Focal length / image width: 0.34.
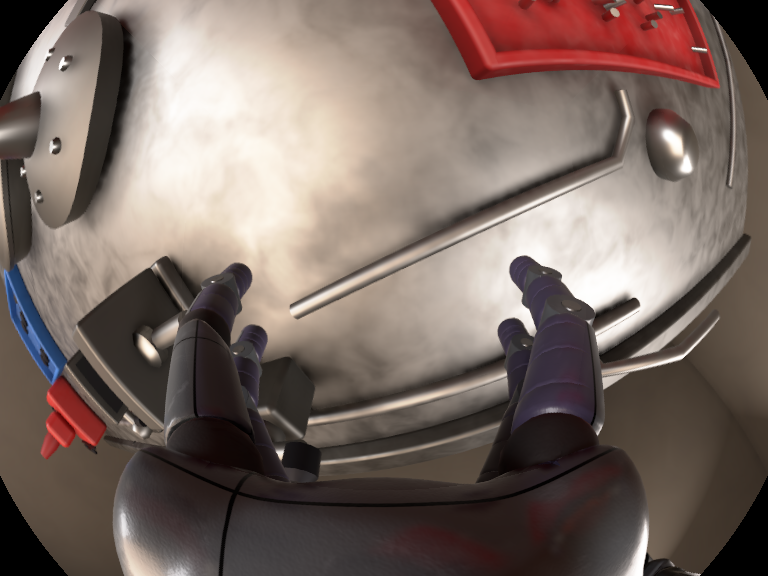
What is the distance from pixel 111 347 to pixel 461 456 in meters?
1.89

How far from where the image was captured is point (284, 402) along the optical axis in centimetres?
21.5

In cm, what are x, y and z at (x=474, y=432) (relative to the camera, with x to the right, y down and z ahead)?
(12.2, 19.5, 29.5)

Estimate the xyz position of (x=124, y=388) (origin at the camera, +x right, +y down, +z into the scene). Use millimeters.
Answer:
(-208, 81, 119)

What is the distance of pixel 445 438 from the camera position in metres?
0.30

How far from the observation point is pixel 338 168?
6.99 inches

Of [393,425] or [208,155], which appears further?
[393,425]

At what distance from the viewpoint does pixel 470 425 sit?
0.30 m

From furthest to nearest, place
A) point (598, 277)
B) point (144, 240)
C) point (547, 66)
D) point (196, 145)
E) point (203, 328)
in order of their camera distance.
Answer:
point (598, 277), point (144, 240), point (196, 145), point (547, 66), point (203, 328)

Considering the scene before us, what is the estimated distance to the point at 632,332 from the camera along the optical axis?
27.3 cm

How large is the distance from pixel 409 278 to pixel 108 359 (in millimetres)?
270

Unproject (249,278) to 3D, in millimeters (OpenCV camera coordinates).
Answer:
(-80, -6, 139)

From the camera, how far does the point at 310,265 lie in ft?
0.70

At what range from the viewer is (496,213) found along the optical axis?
181 millimetres

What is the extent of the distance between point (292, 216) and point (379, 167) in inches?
3.12

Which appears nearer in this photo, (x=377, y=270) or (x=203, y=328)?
(x=203, y=328)

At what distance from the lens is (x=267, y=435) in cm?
8.8

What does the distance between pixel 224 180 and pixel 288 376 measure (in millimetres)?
195

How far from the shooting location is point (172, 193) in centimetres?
17.4

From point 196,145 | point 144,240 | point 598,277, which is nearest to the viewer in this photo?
point 196,145

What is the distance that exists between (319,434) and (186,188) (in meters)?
0.37

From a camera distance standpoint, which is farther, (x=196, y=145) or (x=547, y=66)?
(x=196, y=145)

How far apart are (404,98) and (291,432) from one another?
30.3 centimetres
